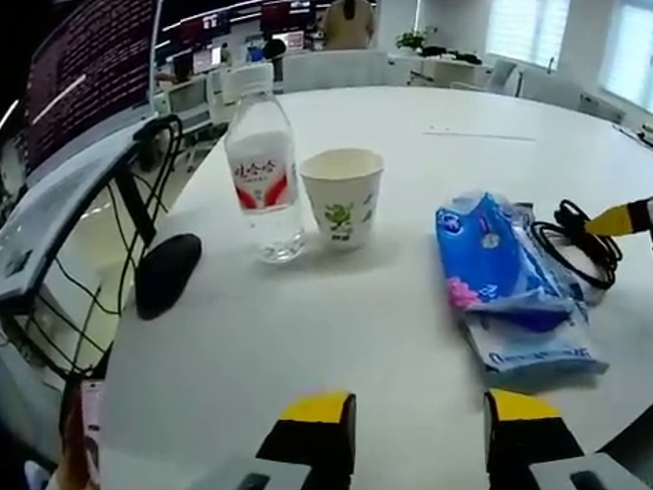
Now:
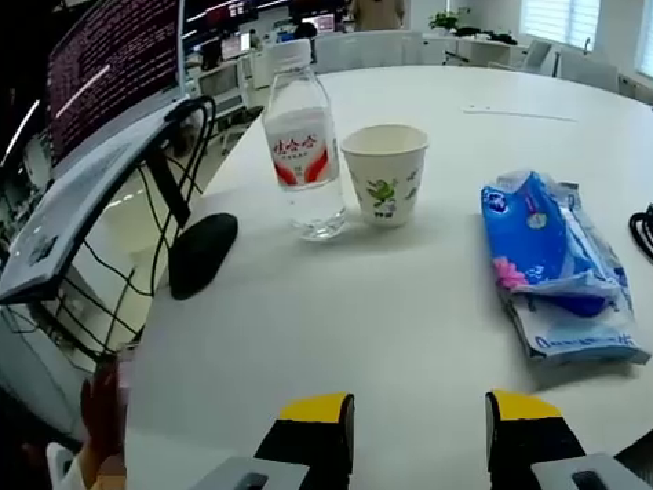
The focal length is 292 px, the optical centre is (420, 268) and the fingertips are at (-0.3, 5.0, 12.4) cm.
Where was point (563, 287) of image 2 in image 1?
[515, 304]
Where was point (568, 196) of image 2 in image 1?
[523, 215]
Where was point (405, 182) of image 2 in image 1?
[362, 205]
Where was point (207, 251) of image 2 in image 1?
[172, 271]
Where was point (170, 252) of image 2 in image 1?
[136, 271]
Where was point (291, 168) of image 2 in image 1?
[251, 192]
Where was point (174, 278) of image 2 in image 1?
[140, 298]
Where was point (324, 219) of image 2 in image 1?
[284, 242]
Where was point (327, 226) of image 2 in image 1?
[286, 248]
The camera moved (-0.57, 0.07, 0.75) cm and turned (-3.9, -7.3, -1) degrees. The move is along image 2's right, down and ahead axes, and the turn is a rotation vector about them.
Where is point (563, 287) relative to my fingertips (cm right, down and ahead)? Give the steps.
Match in image 1: (515, 304)
Lens distortion: small
With the camera's turn undone = (515, 304) rotated by (3.9, 7.3, 1) degrees = (557, 287)
Parallax in x = 557 - 563 = -6 px, too small to triangulate
Estimated depth ≈ 18.4 cm
Right of the camera ≈ 9.9 cm
Down from the camera ≈ 1.4 cm
From the fingertips = (right, down, depth) - fingertips = (9.9, 1.4, 18.4) - (-0.3, 5.0, 12.4) = (10.2, -3.6, 6.0) cm
Between the fingers? no
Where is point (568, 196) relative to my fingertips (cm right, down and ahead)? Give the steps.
Match in image 1: (523, 215)
Lens distortion: too large to triangulate
Estimated depth ≈ 28.9 cm
Right of the camera ≈ 16.5 cm
Down from the camera ≈ -8.1 cm
From the fingertips = (right, down, depth) - fingertips = (16.5, -8.1, 28.9) - (-0.3, 5.0, 12.4) = (16.8, -13.1, 16.5) cm
Between the fingers? no
